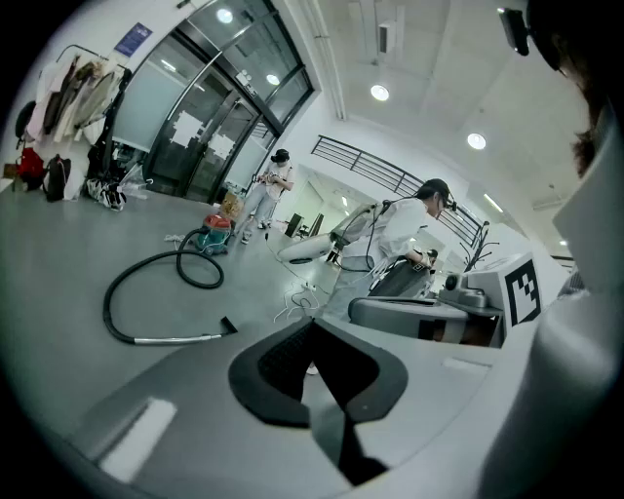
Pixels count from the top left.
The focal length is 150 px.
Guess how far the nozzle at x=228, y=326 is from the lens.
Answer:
0.84 meters.
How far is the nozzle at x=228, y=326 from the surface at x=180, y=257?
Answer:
0.76 meters.
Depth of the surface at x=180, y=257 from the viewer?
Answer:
1.04 meters.
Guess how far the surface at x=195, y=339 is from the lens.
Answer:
0.62 meters.
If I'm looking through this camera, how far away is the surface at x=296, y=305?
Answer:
1.58 meters.
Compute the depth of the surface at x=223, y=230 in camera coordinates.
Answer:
1.43 meters.
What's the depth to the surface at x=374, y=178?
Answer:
4.07 meters.
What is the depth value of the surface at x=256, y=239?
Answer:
2.86 meters.
